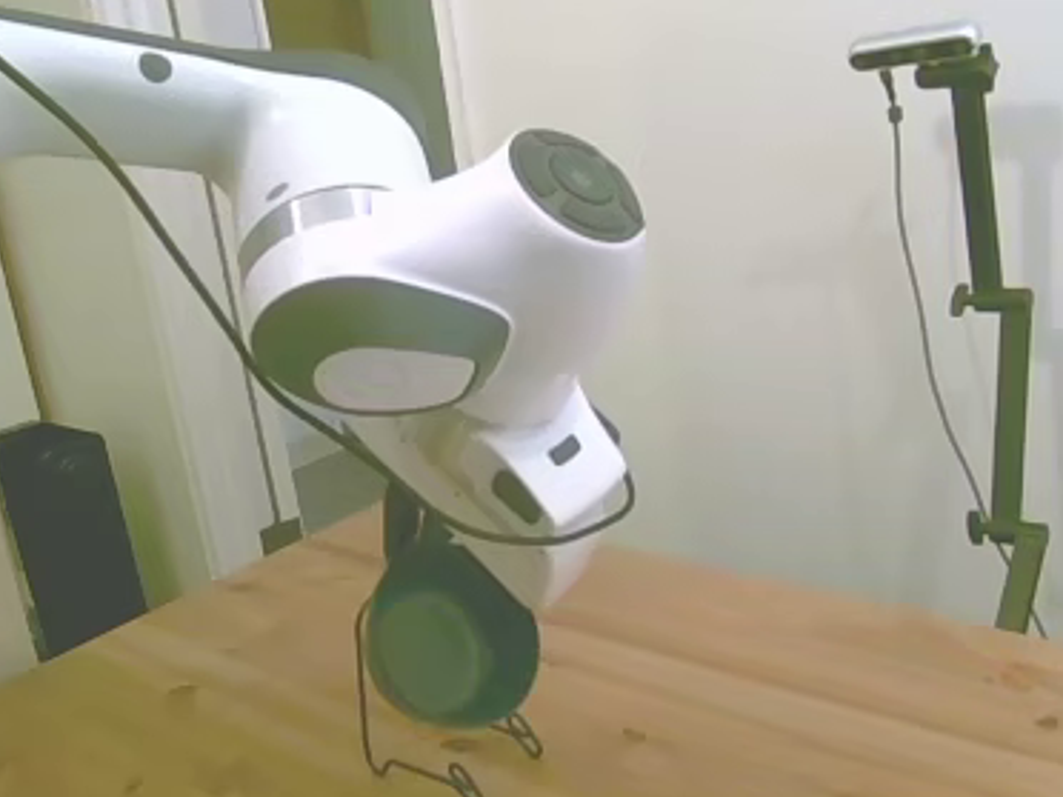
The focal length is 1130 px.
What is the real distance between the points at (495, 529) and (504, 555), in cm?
1.7
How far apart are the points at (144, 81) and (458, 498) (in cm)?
27.6
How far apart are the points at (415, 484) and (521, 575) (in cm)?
8.4
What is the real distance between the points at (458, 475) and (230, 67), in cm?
24.8
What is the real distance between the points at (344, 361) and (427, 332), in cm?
3.7
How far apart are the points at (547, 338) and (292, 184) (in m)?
0.13
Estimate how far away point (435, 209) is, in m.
0.47
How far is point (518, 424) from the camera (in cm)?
56.4
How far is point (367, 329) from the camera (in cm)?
46.2
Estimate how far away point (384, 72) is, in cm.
54.4
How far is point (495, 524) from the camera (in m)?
0.62
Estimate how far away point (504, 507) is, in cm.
59.4
